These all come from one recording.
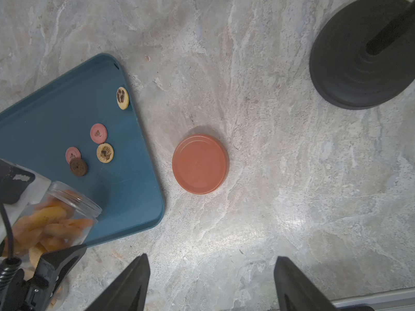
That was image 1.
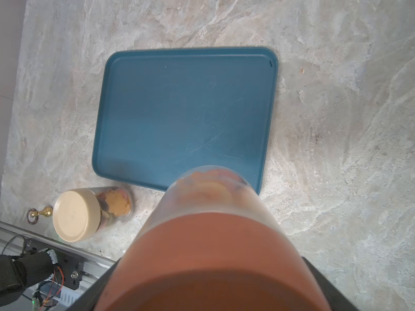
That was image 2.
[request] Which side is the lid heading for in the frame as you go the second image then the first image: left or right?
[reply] right
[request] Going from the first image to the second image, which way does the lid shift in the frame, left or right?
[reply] left
